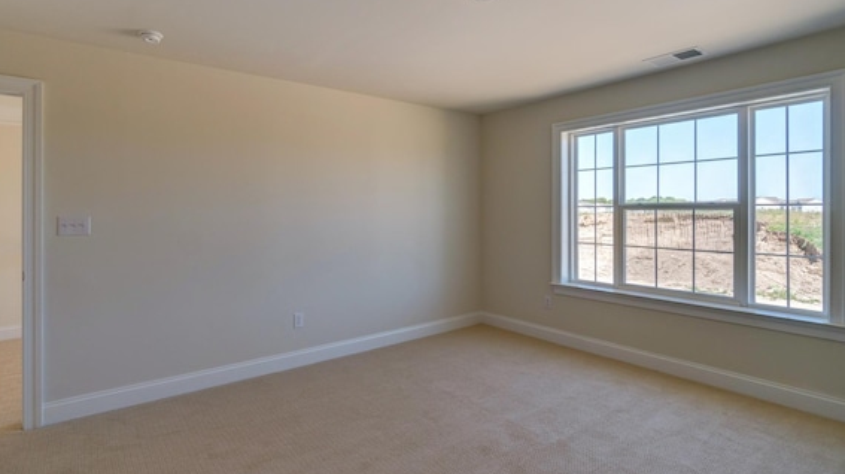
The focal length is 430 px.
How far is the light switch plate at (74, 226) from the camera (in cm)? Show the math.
Edge pixels: (56, 226), (91, 226)
Physical size ≈ 23.6 cm
Size in the image = 91 - 56 = 35 px
Distance = focal length * physical size / size in the image = 430 * 23.6 / 35 = 289.9 cm
